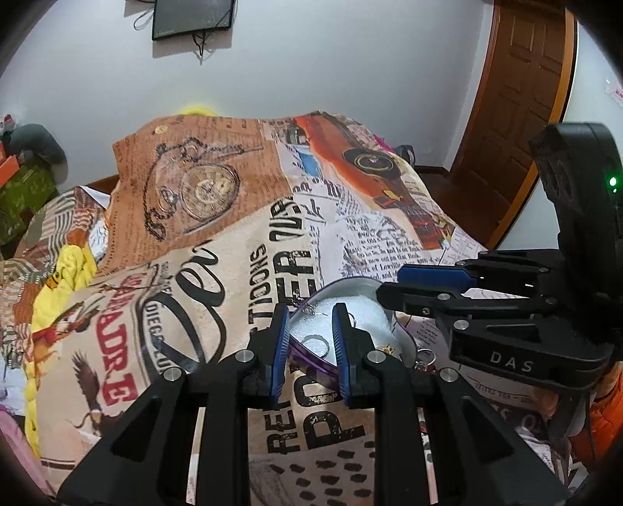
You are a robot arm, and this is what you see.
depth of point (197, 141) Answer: Maybe 45.1 centimetres.
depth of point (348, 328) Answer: Maybe 10.0 centimetres.
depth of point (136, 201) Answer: Maybe 39.6 centimetres.
